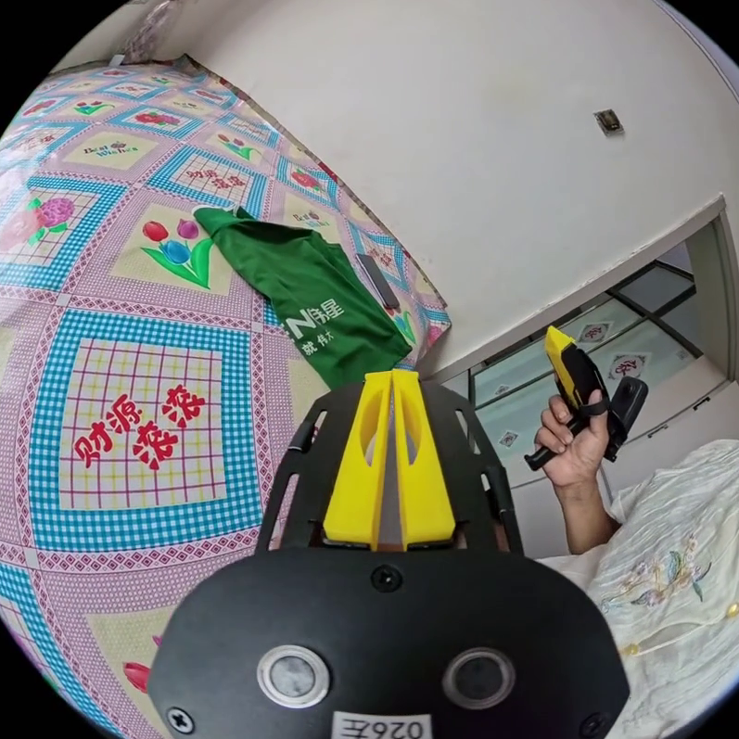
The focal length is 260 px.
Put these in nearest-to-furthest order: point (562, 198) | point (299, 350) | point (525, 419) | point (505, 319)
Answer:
point (299, 350), point (562, 198), point (505, 319), point (525, 419)

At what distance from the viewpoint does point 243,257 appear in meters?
0.381

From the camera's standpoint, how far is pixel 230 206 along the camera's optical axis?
0.416 metres

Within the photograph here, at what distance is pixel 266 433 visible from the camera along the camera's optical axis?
30.7cm

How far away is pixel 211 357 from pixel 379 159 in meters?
0.932

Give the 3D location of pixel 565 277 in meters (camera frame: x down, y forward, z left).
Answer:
(-0.367, 0.804, -0.750)

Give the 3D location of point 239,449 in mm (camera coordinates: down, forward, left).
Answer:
(89, 274, 150)

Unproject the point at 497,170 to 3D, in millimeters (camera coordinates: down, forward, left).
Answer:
(-710, 695, -429)

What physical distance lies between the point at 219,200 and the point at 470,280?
87.7 centimetres

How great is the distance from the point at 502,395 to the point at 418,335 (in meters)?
2.281

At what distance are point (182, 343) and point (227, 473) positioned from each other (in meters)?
0.163

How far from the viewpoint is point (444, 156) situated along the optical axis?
2.379 feet

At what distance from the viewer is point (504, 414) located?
8.194 feet

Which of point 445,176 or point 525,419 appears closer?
point 445,176

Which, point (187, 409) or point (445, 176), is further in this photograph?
point (445, 176)

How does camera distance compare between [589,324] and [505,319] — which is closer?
[505,319]

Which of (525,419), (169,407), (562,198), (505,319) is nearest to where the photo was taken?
(169,407)

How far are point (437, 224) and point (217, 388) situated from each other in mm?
920

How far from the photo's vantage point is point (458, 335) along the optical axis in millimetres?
1086

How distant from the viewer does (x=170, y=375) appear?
0.823 feet

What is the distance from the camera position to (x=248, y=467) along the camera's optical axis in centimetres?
27.0

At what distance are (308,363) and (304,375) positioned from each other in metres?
0.023

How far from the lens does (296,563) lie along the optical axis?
1.95 inches
